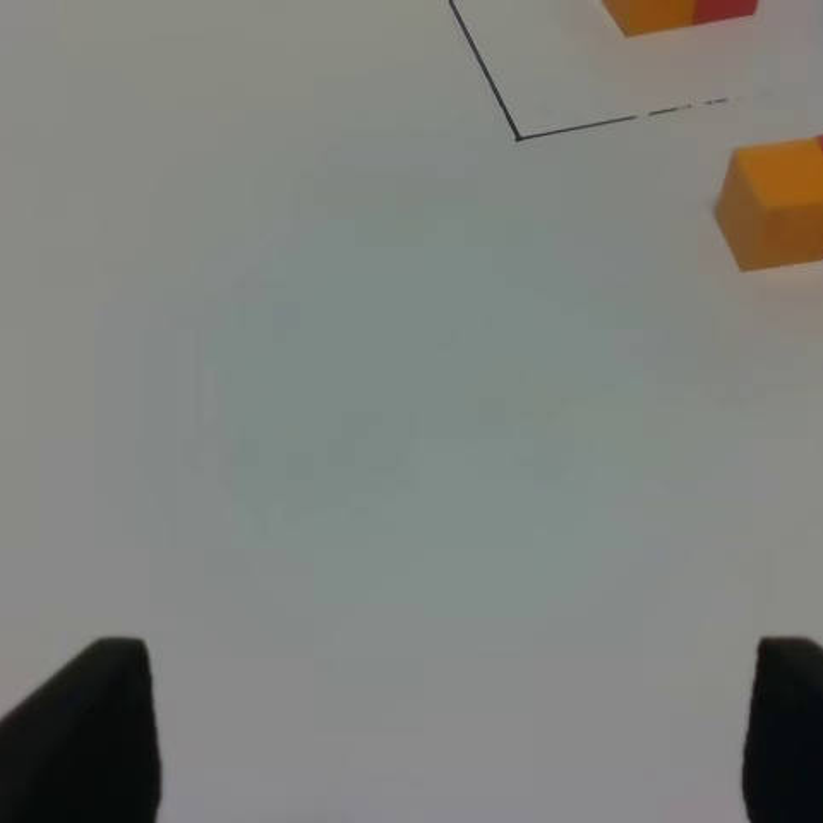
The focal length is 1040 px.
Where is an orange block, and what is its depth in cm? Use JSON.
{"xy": [784, 201], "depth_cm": 43.2}
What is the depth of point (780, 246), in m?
0.445
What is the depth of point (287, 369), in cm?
42.1
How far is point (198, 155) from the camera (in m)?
0.506
